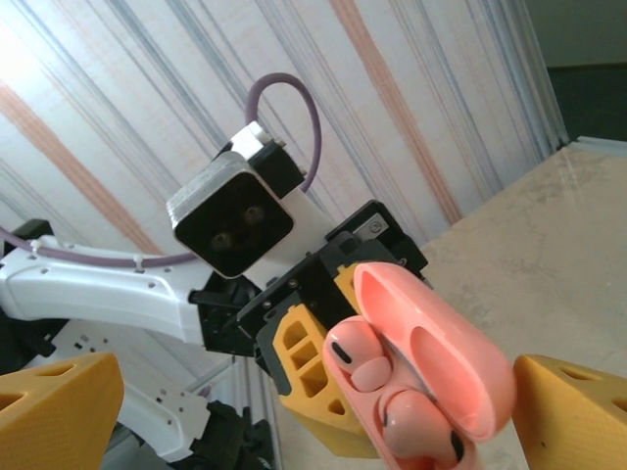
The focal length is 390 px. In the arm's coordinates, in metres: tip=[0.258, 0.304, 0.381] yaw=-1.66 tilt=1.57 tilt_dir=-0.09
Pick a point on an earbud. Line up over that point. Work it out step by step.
Earbud: at (356, 347)
Where the gripper would land: (360, 427)
Offset right in the picture ~ 0.007 m
Offset up in the picture ~ 0.017 m
Picture right, in the arm's axes = (cos(yaw), sin(yaw)) = (cos(-1.66), sin(-1.66)) = (-0.089, -0.996)
Picture up, in the arm's axes = (-sin(yaw), cos(yaw)) = (0.996, -0.089)
Move = offset right * picture right + offset up * picture up = 0.007 * (-0.089, -0.996) + 0.017 * (0.996, -0.089) = (0.016, -0.008) m
Target = tip + move = (0.258, 0.304) + (0.016, -0.008) = (0.274, 0.296) m
Length of the move = sqrt(0.016**2 + (-0.008)**2) = 0.018 m
Lined up before moving (within 0.02 m)? 0.018 < 0.02, so yes
